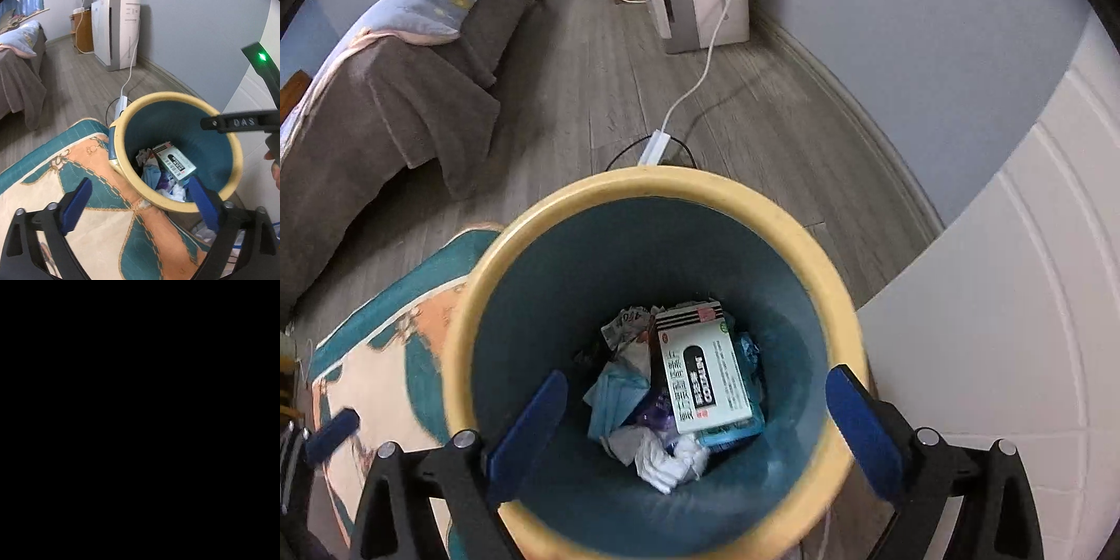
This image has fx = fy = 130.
What's the z-distance of the quilt located at (98, 215) from the camera? [m] 0.172 metres
Of the point at (147, 152) and the point at (46, 204), which has the smaller depth? The point at (46, 204)
Of the point at (98, 65) and the point at (240, 152), which is a longer way from the camera? The point at (98, 65)
How far back is the point at (74, 101) relative to the point at (127, 237), as seen by the camera? [m] 0.507 metres
